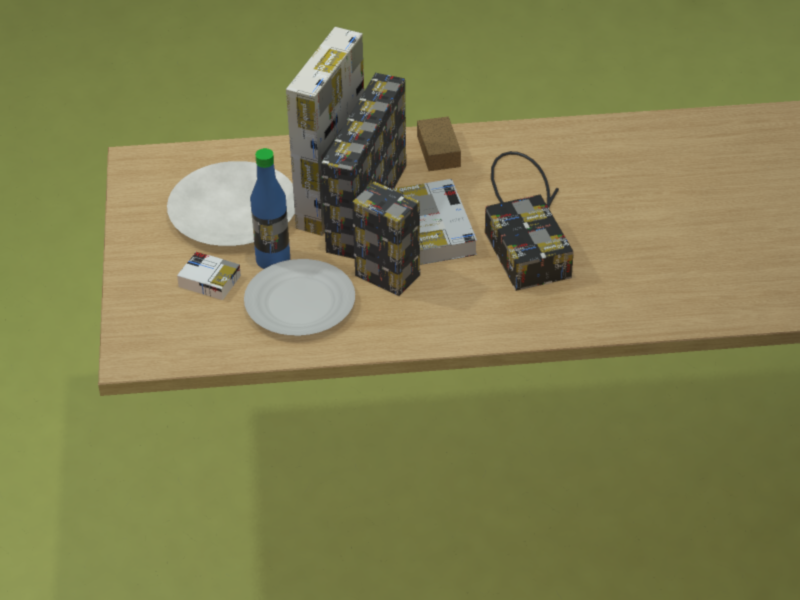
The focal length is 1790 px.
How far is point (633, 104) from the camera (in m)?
4.629
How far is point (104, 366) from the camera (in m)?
2.894
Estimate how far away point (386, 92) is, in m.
3.088
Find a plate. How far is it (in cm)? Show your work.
Pixel: (299, 297)
Edges: (244, 297), (354, 297)
Span in the image = 354 - 244 = 110 px
Real span: about 18.4 cm
Distance from the camera = focal length * real span / span in the image = 1790 * 18.4 / 110 = 299.4 cm
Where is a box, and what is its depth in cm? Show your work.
Pixel: (528, 242)
Edges: (498, 258), (558, 226)
Span in the image = sqrt((558 - 498)^2 + (258 - 226)^2) = 68 px
Real span: about 11.5 cm
Distance from the camera = focal length * real span / span in the image = 1790 * 11.5 / 68 = 302.7 cm
